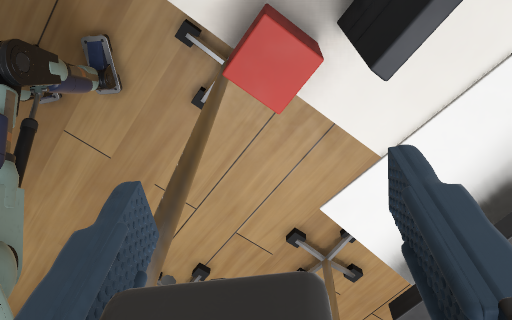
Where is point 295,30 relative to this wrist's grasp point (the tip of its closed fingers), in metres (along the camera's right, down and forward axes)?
(0.029, -0.122, 0.174)

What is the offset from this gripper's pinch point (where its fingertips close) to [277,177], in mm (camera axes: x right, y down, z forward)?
(64, 42, 1098)

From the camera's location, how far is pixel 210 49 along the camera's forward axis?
1032 millimetres

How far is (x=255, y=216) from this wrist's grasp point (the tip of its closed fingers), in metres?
1.190

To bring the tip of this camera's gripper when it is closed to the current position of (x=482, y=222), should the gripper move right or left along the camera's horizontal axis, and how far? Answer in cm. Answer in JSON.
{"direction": "right", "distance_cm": 5.5}

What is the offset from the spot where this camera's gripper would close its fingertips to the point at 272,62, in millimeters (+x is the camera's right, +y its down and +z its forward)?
(9, -92, 159)

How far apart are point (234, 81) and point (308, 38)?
78mm

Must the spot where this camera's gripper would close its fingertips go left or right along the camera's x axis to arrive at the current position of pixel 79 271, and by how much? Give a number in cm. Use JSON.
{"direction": "left", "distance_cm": 5.4}

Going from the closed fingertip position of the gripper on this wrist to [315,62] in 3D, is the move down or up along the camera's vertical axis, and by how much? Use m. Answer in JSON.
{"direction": "up", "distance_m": 0.091}

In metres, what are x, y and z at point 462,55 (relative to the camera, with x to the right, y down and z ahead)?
(0.191, -0.096, 0.366)

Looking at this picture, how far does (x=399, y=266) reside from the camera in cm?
48.6

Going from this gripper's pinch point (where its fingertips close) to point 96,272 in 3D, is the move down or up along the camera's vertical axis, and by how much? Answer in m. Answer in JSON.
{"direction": "down", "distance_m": 0.018}

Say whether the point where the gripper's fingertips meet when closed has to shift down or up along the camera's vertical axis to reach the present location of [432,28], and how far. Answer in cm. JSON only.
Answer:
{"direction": "up", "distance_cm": 8.4}

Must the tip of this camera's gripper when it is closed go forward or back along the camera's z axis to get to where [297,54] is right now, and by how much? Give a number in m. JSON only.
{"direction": "forward", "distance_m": 0.155}

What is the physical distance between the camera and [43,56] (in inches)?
30.21

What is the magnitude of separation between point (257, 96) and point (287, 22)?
6.9 cm

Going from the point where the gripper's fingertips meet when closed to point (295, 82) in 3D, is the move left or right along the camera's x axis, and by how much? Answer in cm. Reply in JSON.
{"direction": "right", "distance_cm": 2.9}

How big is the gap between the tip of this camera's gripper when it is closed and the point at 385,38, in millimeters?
133

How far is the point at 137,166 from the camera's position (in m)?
1.262

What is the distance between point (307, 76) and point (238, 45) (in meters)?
0.070
